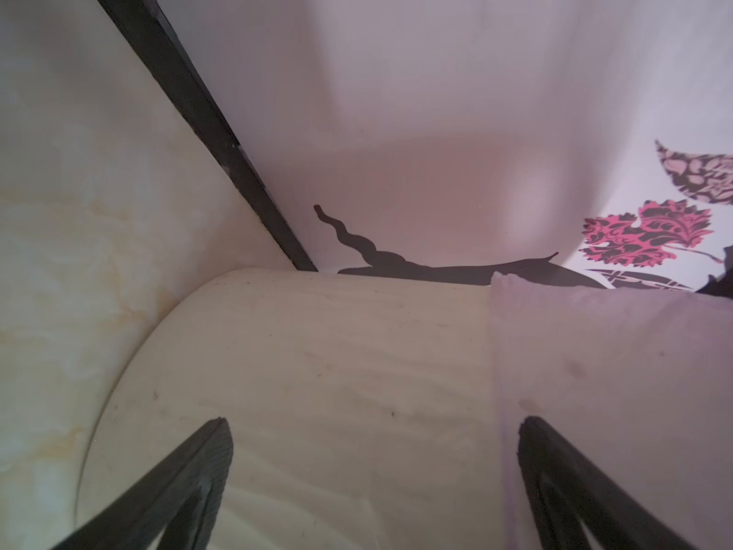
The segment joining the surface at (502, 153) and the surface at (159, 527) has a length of 234 mm.
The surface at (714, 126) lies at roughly 159 mm from the camera.
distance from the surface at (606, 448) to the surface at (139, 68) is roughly 255 mm
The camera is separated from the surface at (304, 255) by 364 mm.
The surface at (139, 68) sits 153 mm from the camera.
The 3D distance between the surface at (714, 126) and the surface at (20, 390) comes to 353 mm.
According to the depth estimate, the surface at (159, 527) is 70 mm from the camera.
